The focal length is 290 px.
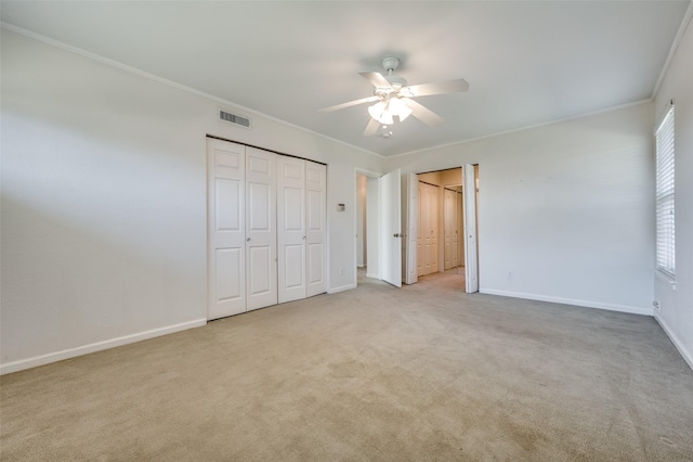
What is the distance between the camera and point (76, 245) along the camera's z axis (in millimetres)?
2533

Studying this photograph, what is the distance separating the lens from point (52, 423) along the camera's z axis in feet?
5.37

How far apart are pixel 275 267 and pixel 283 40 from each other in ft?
9.30

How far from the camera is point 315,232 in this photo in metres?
4.78

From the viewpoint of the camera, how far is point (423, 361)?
238 centimetres

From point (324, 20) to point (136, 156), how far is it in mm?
2223

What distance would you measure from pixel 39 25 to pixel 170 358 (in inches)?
114

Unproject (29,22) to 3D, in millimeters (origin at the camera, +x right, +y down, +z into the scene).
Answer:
(-2475, -1629, 2230)

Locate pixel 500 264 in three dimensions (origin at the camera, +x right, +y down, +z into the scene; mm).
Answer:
(2598, 556, 4805)

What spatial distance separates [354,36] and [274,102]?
158 cm

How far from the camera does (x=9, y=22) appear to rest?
223 cm

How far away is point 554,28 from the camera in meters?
2.30

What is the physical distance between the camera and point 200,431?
5.13 ft

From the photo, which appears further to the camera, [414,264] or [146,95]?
[414,264]

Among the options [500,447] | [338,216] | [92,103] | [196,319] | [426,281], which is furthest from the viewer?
[426,281]

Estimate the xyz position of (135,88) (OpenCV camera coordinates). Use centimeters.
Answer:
(-212, -144, 288)

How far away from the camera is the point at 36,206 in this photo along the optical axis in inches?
92.9

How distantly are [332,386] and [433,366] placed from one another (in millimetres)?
848

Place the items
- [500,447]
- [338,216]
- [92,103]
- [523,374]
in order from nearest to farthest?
1. [500,447]
2. [523,374]
3. [92,103]
4. [338,216]

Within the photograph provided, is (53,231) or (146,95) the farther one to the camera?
(146,95)

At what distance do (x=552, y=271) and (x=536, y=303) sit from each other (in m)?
0.54

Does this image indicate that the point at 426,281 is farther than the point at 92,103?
Yes

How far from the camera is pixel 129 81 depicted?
284cm
